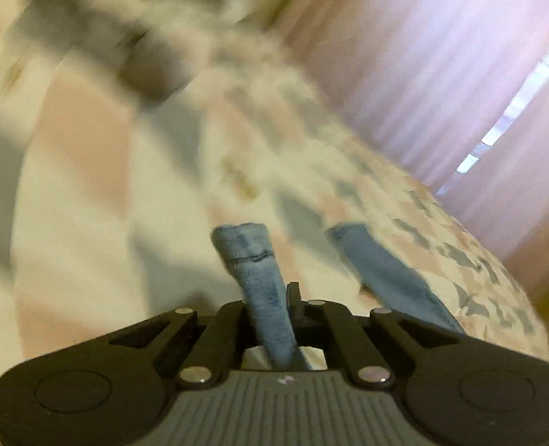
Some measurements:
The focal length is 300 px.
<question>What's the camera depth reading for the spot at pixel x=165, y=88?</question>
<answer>The spot at pixel x=165, y=88 lies at roughly 368 millimetres from the camera.</answer>
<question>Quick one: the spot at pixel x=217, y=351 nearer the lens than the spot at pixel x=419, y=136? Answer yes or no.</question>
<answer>Yes.</answer>
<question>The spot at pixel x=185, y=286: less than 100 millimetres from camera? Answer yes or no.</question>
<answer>No.</answer>
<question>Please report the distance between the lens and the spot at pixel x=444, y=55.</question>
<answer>The camera sees the spot at pixel x=444, y=55 at a depth of 1348 millimetres.</answer>
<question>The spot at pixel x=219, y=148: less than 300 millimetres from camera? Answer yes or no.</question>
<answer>No.</answer>
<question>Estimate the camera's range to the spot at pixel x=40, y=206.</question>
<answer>The spot at pixel x=40, y=206 has a depth from the camera of 211 millimetres.</answer>
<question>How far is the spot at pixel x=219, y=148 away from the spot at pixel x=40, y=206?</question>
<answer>In the real scene, the spot at pixel x=219, y=148 and the spot at pixel x=40, y=206 are separated by 285 millimetres, point to point.</answer>
